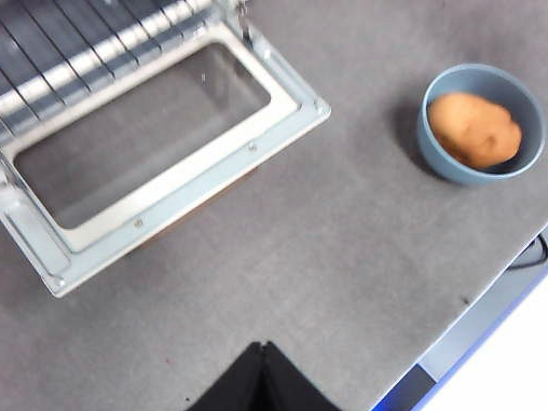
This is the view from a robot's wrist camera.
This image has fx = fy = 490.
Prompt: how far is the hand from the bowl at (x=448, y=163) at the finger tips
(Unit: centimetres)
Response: 38.8

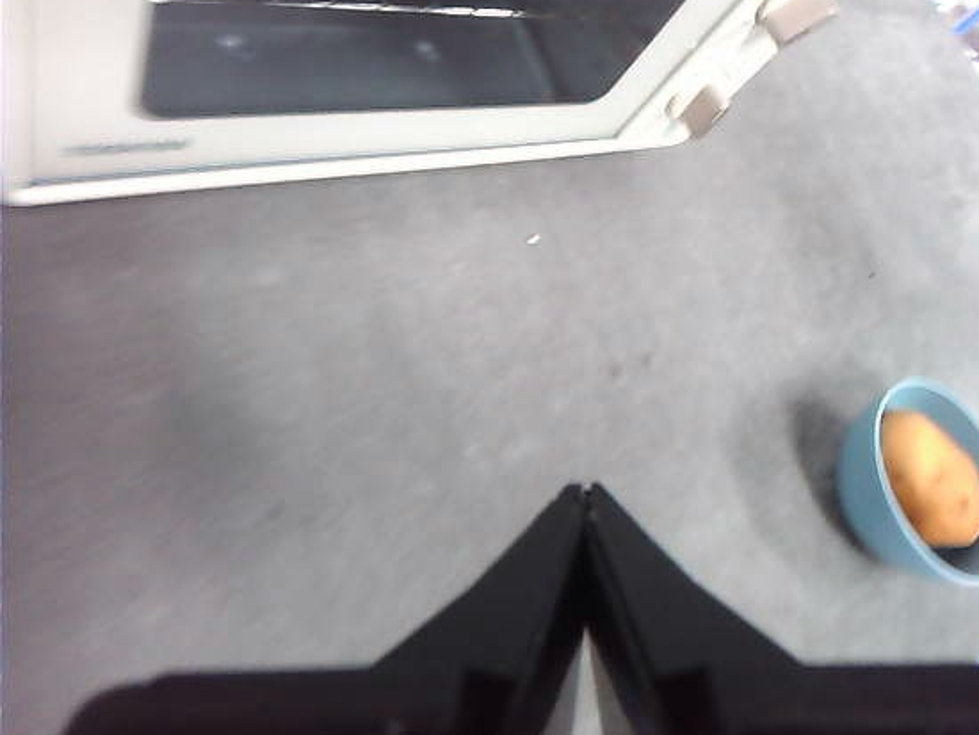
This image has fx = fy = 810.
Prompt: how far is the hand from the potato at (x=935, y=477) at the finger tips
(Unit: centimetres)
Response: 39.2

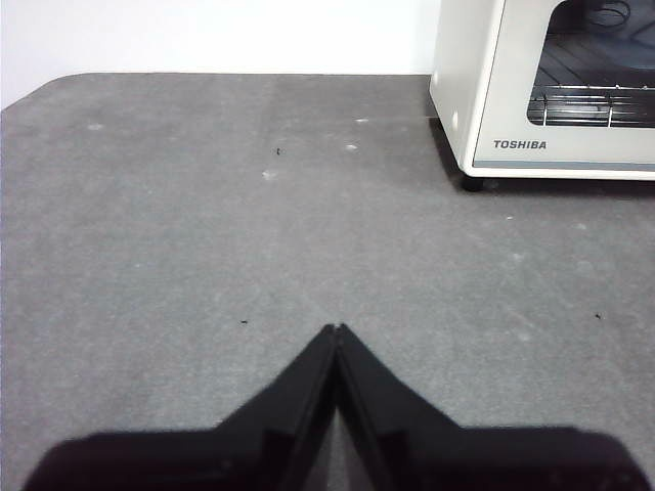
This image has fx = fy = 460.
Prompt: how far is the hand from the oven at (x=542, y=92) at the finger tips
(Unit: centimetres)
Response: 30.6

